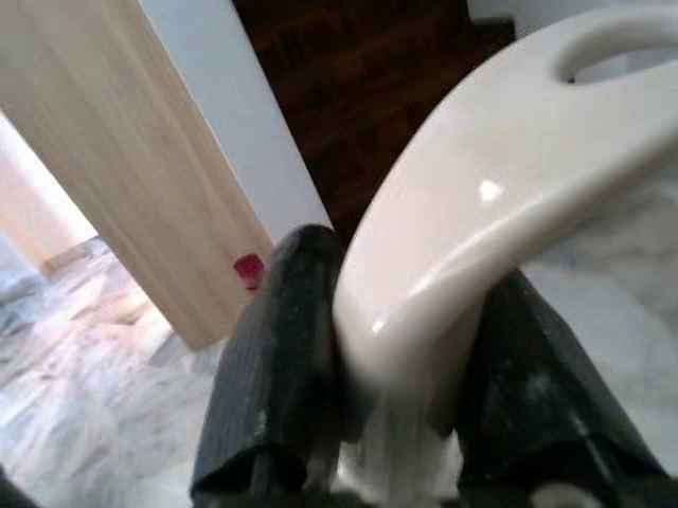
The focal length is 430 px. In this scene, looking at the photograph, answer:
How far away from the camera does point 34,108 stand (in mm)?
1057

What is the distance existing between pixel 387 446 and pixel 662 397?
38.46 inches

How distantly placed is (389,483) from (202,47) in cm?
93.3

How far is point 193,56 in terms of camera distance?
848 mm

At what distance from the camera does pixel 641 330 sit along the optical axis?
2.972ft

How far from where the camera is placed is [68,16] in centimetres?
100.3

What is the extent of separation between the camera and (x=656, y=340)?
2.880 ft

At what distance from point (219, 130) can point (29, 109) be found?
22.07 inches

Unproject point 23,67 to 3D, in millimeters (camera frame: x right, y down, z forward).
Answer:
(-750, -433, 1020)

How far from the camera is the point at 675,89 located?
6.6 cm

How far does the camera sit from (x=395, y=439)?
0.228ft

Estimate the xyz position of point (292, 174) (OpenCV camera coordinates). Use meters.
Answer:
(-0.099, -0.162, 0.928)

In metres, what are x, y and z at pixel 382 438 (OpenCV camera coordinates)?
(0.007, 0.031, 0.070)

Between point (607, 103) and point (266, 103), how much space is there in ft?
2.89

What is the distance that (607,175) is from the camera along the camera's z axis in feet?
0.23

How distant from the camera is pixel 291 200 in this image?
0.94 meters

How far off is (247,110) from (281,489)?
0.88m
